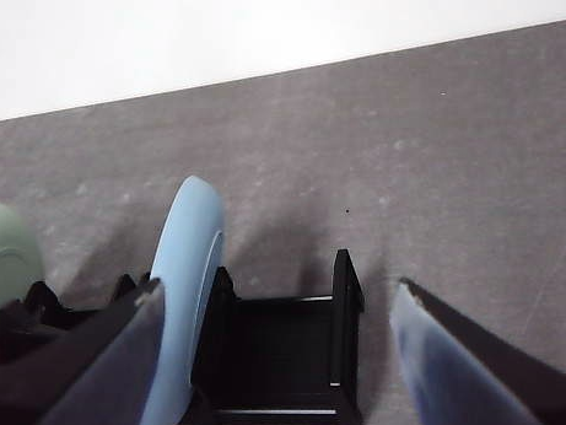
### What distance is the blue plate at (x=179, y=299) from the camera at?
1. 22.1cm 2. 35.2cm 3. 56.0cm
2

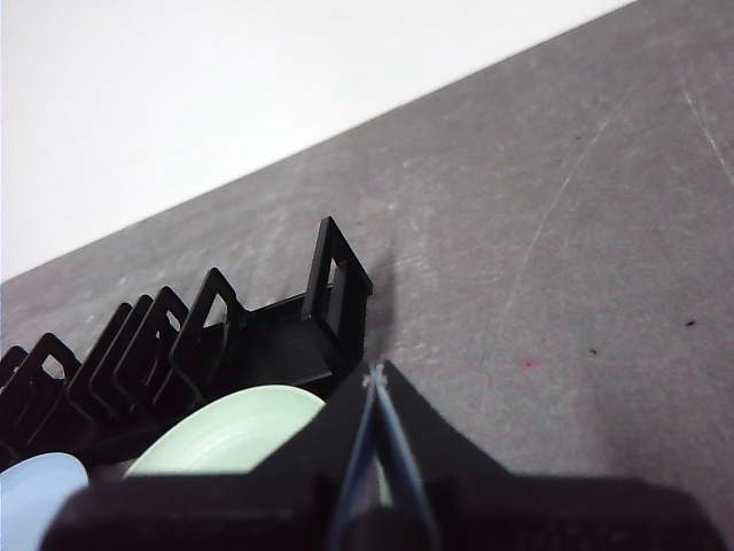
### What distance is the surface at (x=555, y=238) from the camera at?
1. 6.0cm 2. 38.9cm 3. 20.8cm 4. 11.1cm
2

